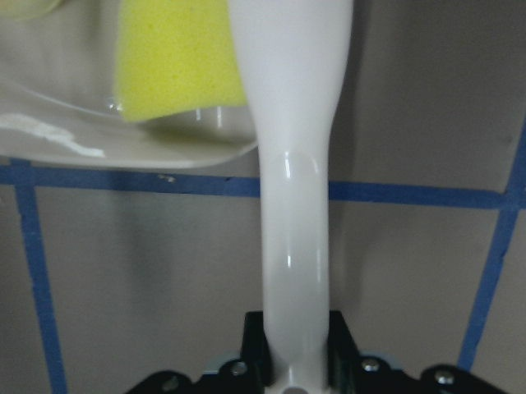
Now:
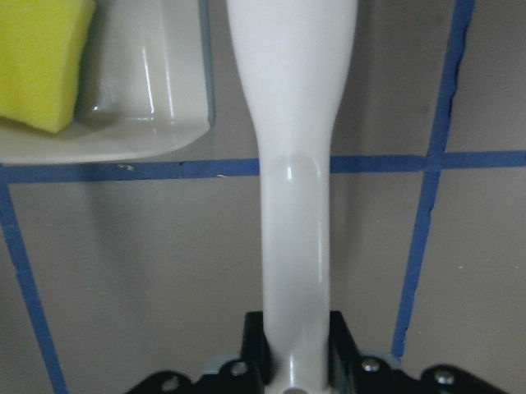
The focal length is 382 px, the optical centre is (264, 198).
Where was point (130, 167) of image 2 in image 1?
[171, 179]
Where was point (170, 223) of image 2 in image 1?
[207, 245]
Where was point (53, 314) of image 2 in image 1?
[65, 335]
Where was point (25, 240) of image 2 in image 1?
[46, 249]
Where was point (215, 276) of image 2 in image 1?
[250, 308]
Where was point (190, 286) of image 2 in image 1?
[220, 318]
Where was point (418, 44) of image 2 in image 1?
[509, 65]
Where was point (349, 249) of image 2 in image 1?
[405, 291]
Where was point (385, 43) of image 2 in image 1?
[471, 62]
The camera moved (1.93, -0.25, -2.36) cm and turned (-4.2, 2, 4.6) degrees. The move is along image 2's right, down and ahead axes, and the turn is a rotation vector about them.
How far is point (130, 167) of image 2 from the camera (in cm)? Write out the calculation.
In image 1: (171, 179)
Lens distortion: small
With the camera's turn undone = (171, 179) rotated by (4.2, -2, -4.6) degrees = (154, 159)
Disparity in x = 154 - 130 = 24 px
Pixels from centre = 154 - 264 = -110 px
Depth = (focal length * move right - pixels from centre * move ahead) / disparity = (382 * 1.93 - (-110) * (-2.36)) / 24 = (737.26 - 259.6) / 24 = 477.66 / 24 = 19.9 cm
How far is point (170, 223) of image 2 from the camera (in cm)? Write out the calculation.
In image 1: (207, 245)
Lens distortion: small
With the camera's turn undone = (207, 245) rotated by (4.2, -2, -4.6) degrees = (197, 222)
Disparity in x = 197 - 170 = 27 px
Pixels from centre = 197 - 264 = -67 px
Depth = (focal length * move right - pixels from centre * move ahead) / disparity = (382 * 1.93 - (-67) * (-2.36)) / 27 = (737.26 - 158.12) / 27 = 579.14 / 27 = 21.4 cm
